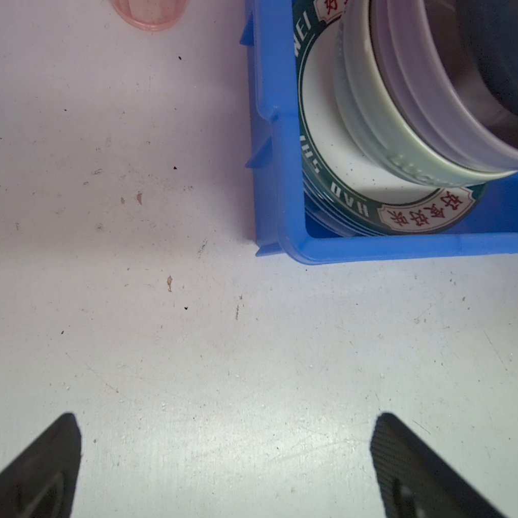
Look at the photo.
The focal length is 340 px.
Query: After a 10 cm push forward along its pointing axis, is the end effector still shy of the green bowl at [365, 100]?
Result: yes
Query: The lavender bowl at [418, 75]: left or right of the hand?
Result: right
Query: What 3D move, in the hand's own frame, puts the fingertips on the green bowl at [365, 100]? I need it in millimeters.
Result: right 83 mm; up 66 mm; forward 150 mm
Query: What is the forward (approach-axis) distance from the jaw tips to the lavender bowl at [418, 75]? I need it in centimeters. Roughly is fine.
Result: roughly 12 cm
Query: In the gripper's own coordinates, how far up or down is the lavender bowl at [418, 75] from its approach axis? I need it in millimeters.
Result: up 80 mm
